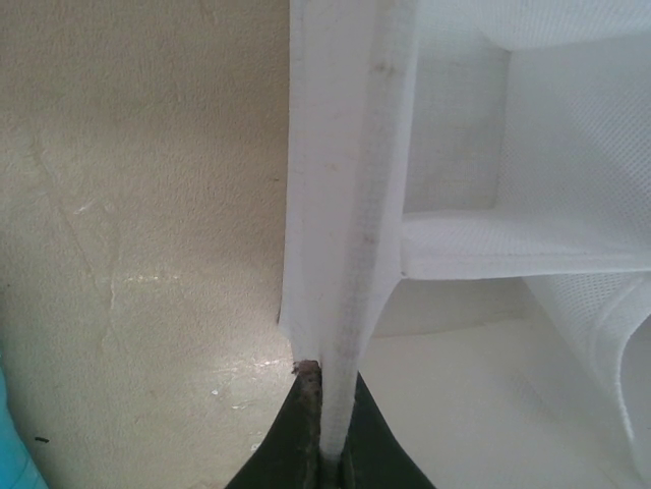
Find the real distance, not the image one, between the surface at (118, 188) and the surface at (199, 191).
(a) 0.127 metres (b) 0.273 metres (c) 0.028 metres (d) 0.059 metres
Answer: (c) 0.028 metres
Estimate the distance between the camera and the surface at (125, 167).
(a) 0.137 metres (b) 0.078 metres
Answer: (a) 0.137 metres
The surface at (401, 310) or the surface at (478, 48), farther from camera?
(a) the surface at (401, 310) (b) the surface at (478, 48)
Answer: (a) the surface at (401, 310)
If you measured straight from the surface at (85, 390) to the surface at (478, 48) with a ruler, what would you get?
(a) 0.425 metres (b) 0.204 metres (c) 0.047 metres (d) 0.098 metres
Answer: (b) 0.204 metres
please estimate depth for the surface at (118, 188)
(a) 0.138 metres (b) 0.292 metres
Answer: (a) 0.138 metres
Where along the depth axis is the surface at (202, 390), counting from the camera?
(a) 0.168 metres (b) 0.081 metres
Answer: (a) 0.168 metres
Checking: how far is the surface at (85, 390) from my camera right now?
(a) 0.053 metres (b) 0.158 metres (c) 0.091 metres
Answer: (b) 0.158 metres
